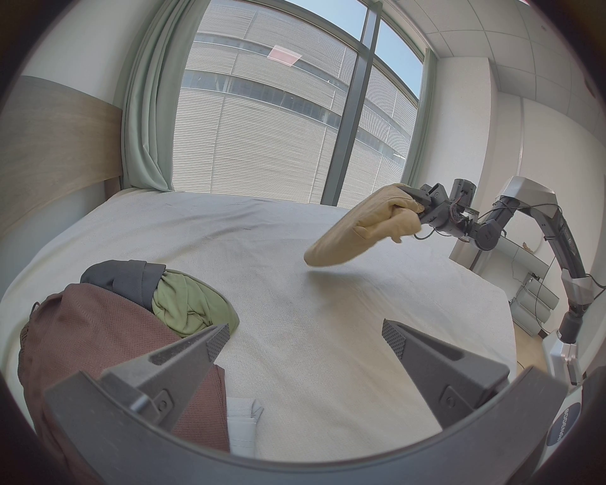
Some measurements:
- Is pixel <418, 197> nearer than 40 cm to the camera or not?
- Yep
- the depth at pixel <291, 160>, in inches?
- 49.3 in
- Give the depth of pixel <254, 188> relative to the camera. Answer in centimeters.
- 119.8 cm
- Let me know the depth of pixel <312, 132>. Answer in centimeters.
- 122.4 cm
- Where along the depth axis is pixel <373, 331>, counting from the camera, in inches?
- 10.4 in
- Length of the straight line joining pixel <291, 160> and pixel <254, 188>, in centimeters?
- 38.3 cm
